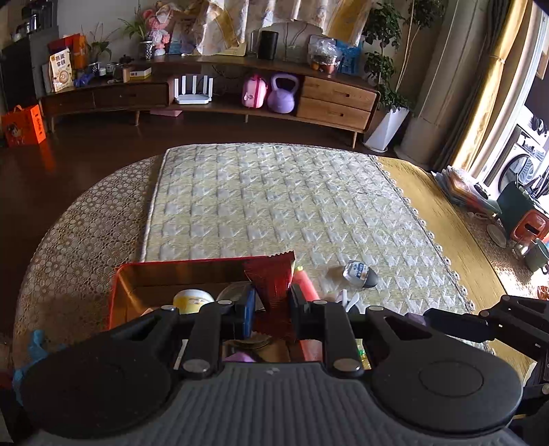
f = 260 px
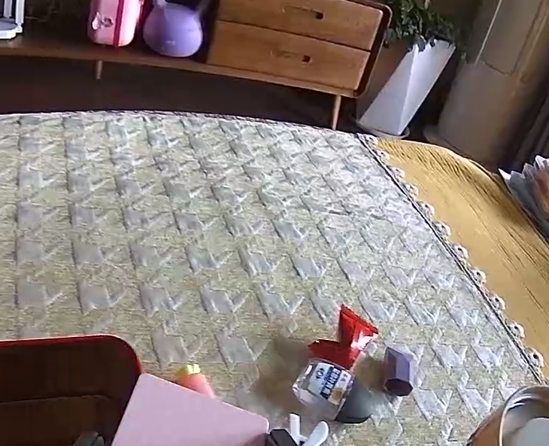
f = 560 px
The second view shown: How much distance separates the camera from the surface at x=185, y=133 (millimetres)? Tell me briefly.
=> 572 mm from the camera.
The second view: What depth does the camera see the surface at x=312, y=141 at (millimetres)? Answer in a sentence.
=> I'd estimate 640 mm.
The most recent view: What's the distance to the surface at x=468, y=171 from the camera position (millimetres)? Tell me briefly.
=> Approximately 713 mm.
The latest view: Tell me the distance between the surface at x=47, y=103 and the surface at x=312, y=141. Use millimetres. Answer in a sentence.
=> It comes to 1142 mm.
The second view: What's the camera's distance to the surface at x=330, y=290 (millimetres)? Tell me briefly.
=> 439 mm or so.
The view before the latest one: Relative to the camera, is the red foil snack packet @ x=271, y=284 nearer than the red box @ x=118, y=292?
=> Yes.
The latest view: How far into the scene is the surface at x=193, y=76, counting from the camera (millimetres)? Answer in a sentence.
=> It's about 1805 mm away.
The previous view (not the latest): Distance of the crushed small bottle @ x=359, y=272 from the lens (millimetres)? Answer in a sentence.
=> It's about 342 mm away.
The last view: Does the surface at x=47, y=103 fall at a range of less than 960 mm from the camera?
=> No.
